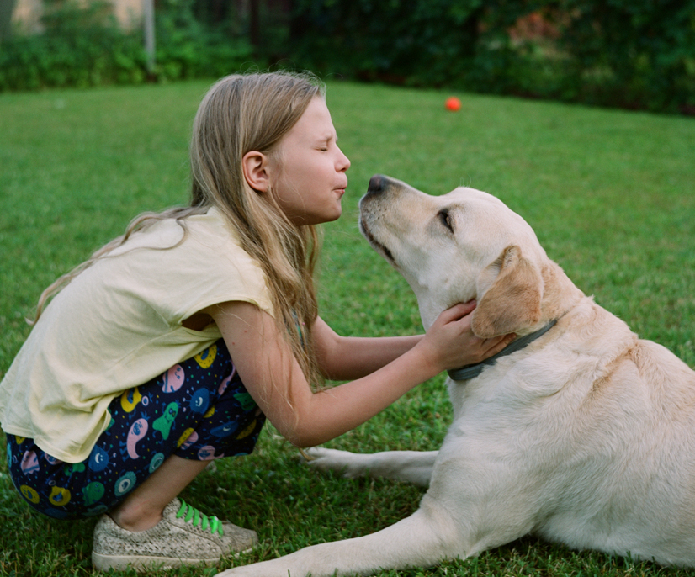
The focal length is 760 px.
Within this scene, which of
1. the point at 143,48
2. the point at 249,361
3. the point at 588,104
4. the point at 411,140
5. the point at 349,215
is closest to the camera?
the point at 249,361

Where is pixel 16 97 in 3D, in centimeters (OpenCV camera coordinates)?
(-569, -327, 1311)

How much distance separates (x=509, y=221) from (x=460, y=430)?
70 cm

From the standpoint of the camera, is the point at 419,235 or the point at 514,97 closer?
the point at 419,235

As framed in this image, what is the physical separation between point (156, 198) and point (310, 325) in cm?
423

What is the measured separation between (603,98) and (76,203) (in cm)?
968

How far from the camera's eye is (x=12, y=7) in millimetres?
14307

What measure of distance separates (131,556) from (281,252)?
1062mm

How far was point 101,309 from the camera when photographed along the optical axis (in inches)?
92.6

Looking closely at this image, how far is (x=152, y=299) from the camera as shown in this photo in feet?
7.49

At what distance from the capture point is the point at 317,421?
2.34m

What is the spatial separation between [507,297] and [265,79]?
110 centimetres

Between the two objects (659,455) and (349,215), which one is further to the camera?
(349,215)

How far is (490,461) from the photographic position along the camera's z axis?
2289 mm

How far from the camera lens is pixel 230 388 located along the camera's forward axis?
2415mm

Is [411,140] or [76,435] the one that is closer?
[76,435]

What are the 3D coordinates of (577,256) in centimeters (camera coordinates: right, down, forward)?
(155, -22, 513)

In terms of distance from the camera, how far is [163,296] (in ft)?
7.45

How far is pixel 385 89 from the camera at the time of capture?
48.1ft

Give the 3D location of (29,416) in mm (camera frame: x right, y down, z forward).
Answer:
(-978, 394, 2340)

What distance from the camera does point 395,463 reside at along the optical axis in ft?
9.32

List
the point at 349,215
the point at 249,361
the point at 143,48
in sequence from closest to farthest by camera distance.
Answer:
the point at 249,361
the point at 349,215
the point at 143,48

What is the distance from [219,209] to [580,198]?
501 cm
